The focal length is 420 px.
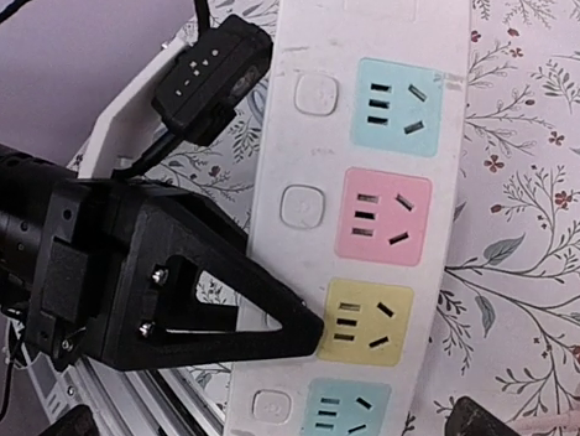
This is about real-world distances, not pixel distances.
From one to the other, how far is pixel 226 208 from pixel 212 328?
0.19m

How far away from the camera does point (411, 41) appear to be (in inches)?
5.79

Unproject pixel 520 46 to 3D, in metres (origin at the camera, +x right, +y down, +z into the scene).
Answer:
(0.202, -0.148, 0.311)

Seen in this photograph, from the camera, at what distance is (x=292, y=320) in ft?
0.50

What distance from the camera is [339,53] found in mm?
148

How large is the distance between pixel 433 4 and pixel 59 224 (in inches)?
6.26

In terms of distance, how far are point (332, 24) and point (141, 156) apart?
0.308ft

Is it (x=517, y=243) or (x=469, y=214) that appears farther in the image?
(x=469, y=214)

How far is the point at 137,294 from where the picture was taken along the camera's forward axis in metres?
0.14

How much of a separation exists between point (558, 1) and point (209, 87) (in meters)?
0.36

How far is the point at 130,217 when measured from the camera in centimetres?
13.8

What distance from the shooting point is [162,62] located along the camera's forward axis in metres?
0.15

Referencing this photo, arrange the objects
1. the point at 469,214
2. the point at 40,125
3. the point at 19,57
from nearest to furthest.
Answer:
the point at 469,214 → the point at 19,57 → the point at 40,125

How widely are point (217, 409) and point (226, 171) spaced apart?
21.1cm

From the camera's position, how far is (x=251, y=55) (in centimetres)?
15.2

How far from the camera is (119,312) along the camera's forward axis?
139 mm

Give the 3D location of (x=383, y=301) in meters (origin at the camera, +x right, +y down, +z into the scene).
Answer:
(0.036, 0.031, 0.155)

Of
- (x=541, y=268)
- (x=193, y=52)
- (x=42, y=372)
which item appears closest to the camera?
(x=193, y=52)

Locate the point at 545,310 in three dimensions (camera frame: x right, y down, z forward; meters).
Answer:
(0.162, 0.058, 0.229)

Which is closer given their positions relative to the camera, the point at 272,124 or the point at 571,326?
the point at 272,124

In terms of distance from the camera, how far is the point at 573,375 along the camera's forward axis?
205 mm

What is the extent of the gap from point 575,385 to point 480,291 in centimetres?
8.9
